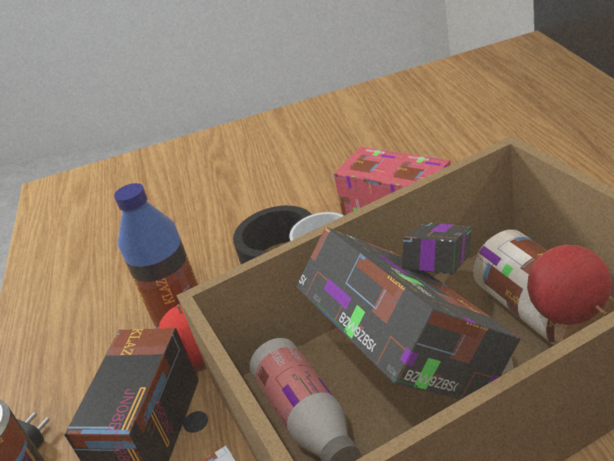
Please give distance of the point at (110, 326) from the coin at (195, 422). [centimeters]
20.3

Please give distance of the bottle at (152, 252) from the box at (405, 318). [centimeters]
30.1

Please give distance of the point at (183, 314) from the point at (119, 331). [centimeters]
6.4

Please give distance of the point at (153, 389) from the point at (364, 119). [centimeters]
60.4

